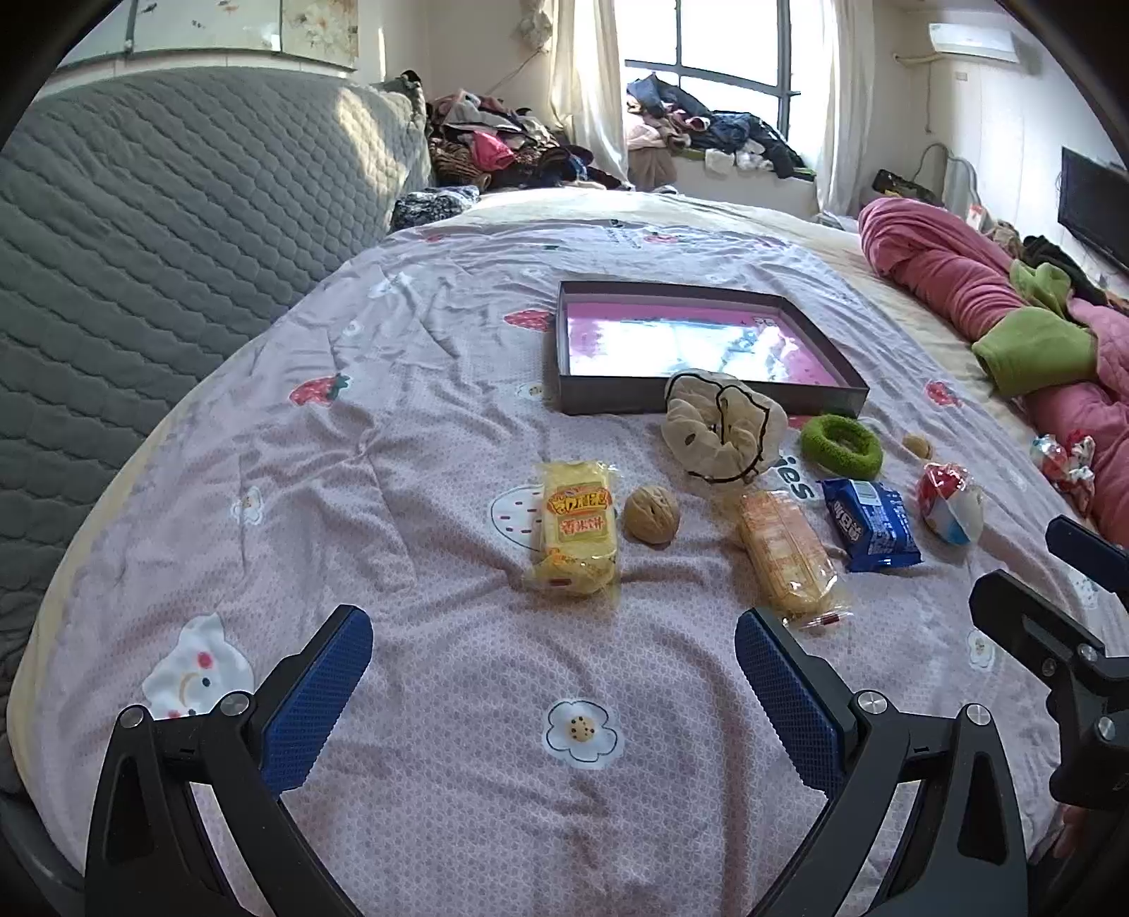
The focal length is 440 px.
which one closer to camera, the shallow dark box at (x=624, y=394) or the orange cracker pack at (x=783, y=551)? the orange cracker pack
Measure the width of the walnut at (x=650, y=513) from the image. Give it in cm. 3.4 centimetres
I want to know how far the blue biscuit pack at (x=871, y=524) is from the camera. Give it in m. 0.218 metres
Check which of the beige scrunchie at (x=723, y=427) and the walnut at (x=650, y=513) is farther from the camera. the beige scrunchie
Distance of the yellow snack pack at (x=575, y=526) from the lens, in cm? 23.2 centimetres
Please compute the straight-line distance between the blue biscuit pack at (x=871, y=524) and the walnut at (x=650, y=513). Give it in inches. 5.6 inches
